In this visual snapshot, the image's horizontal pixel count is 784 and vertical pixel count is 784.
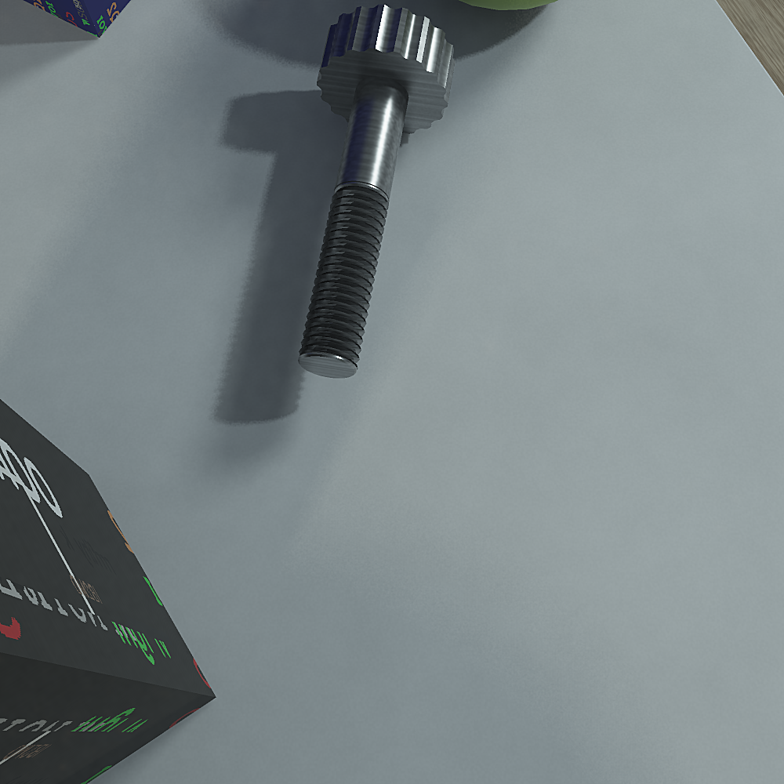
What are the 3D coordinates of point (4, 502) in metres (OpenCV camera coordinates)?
(-0.061, 0.017, 0.148)

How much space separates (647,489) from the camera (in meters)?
0.253

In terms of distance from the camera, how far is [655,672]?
0.237 meters

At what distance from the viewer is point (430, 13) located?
0.307m

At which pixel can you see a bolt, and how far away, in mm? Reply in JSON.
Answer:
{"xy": [381, 92], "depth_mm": 264}

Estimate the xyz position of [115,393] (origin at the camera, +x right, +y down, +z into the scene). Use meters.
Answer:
(-0.077, 0.000, 0.263)

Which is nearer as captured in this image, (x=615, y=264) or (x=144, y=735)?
(x=144, y=735)

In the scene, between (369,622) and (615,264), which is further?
(615,264)

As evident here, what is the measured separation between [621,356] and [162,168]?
0.148 meters

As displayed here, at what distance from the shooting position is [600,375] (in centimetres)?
26.4

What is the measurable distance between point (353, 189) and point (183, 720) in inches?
5.64

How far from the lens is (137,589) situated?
219 mm

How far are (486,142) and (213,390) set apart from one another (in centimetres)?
11.3

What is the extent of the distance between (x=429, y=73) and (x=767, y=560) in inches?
6.26

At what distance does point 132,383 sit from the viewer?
0.865 feet

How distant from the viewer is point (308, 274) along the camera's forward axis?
27.5 centimetres

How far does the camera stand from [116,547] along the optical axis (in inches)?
8.87
